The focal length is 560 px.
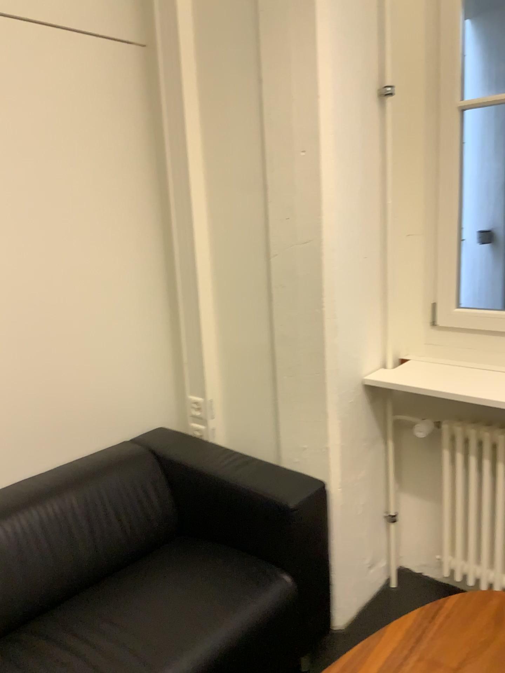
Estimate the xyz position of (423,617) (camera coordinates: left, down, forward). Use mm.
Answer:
(-459, 770, 1497)

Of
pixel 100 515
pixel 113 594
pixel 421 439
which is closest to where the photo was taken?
pixel 113 594

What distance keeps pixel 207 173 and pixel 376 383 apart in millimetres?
977

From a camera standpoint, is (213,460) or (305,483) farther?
(213,460)

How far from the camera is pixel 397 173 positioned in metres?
1.99

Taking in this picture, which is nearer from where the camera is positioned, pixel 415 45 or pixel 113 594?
pixel 113 594

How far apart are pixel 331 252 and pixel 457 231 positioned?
0.68 m

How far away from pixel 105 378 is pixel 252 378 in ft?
1.84

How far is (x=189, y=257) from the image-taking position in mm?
2137

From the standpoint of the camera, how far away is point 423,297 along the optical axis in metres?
2.18

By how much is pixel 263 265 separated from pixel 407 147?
26.1 inches

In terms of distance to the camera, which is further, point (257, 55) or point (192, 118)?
point (192, 118)

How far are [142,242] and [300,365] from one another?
0.80 metres

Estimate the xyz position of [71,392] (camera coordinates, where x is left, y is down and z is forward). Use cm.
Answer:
(65, 23, 204)

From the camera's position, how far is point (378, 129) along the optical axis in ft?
6.25

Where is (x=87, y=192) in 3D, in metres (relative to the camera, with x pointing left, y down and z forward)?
(0.59, -0.49, 2.01)

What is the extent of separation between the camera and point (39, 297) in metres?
1.91

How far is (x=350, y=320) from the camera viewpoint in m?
1.86

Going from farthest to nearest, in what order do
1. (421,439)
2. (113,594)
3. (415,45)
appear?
1. (421,439)
2. (415,45)
3. (113,594)

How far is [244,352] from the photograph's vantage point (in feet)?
7.05

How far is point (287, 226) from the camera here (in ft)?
6.19

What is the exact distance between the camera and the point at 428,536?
7.47 ft

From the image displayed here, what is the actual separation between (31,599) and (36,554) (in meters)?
0.12
